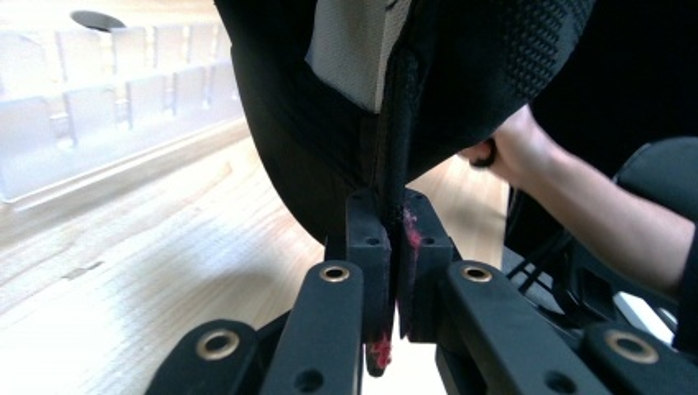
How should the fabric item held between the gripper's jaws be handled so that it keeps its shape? Grip gently and avoid crushing it.
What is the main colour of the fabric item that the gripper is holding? The fabric item is mainly black.
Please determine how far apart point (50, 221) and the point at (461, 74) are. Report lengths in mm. Roughly 247 mm.
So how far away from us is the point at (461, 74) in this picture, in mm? The camera is 79 mm from the point at (461, 74).
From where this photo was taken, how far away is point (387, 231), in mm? 91 mm from the camera.
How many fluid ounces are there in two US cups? There are 16 US fluid ounces in two US cups.
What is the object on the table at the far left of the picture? A translucent plastic container.
